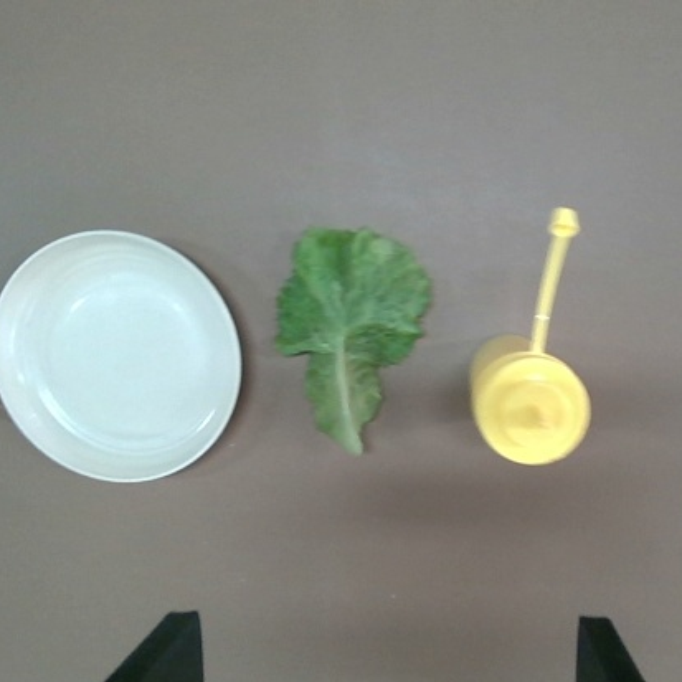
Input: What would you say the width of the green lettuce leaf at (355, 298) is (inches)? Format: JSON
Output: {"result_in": 4.3}
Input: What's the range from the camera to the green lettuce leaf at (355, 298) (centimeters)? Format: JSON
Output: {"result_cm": 49.4}
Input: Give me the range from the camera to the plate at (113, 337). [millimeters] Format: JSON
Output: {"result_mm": 514}
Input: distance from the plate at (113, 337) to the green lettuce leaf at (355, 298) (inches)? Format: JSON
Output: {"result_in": 8.0}
